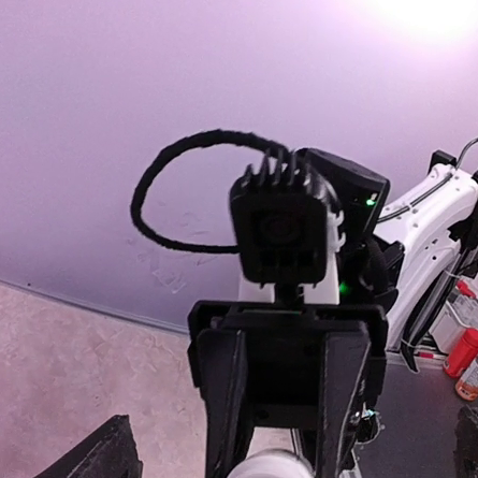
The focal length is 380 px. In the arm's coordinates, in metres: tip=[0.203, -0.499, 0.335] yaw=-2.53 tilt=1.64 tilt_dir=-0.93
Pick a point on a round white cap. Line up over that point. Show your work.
Round white cap: at (274, 477)
Going straight down, the gripper lands at: (275, 473)
Error right in the picture ≈ -0.001 m
Error up in the picture ≈ -0.001 m
Picture right, in the arm's axes = (cos(yaw), sin(yaw)) = (cos(-2.53), sin(-2.53)) = (-0.819, -0.574)
Picture up, in the arm's axes = (-sin(yaw), cos(yaw)) = (0.574, -0.819)
Move = error right * picture right + error up * picture up = -0.001 * (-0.819, -0.574) + (-0.001) * (0.574, -0.819) = (0.000, 0.001) m
Goal = tip + move = (0.203, -0.499) + (0.000, 0.001) = (0.203, -0.498) m
Distance to move = sqrt(0.000^2 + 0.001^2) = 0.001 m
Lined up before moving (within 0.02 m)? 0.001 < 0.02, so yes
